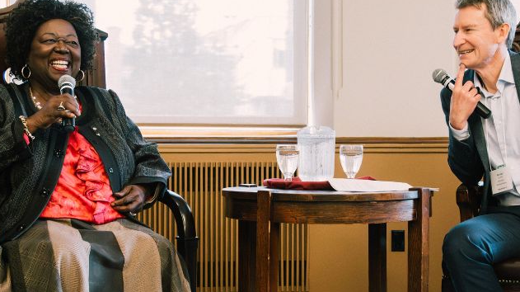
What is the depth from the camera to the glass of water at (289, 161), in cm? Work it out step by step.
Edge pixels: (288, 144), (288, 179)
True size across the view: about 10.2 cm
Apparent size = 179 - 144 = 35 px
Focal length: about 800 px
Depth = focal length * true size / apparent size = 800 * 10.2 / 35 = 233.1 cm
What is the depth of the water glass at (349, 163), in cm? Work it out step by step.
Edge pixels: (351, 144), (351, 178)
True size across the view: about 10.0 cm
Apparent size = 178 - 144 = 34 px
Depth = focal length * true size / apparent size = 800 * 10.0 / 34 = 235.3 cm
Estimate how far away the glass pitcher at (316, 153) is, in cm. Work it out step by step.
Edge pixels: (316, 126), (316, 181)
True size across the view: about 16.5 cm
Apparent size = 181 - 126 = 55 px
Depth = focal length * true size / apparent size = 800 * 16.5 / 55 = 240.0 cm
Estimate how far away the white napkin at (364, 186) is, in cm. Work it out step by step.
Edge pixels: (330, 185), (412, 186)
True size across the view: about 21.8 cm
Apparent size = sqrt((412 - 330)^2 + (186 - 185)^2) = 82 px
Depth = focal length * true size / apparent size = 800 * 21.8 / 82 = 212.7 cm
